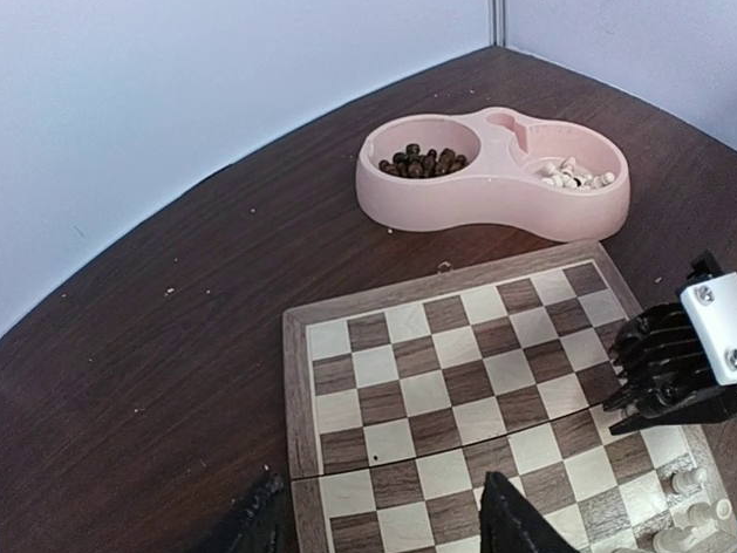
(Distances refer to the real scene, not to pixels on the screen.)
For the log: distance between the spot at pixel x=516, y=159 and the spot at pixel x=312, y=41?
around 38 cm
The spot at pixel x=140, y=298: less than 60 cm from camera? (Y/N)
Y
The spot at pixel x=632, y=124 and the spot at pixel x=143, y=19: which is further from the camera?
the spot at pixel x=632, y=124
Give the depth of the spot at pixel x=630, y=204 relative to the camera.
around 37 cm
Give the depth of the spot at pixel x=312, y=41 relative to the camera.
around 54 cm
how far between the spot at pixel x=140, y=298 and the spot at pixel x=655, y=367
around 47 cm
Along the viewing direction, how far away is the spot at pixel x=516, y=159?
around 39 cm
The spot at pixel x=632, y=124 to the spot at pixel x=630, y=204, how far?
around 20 cm
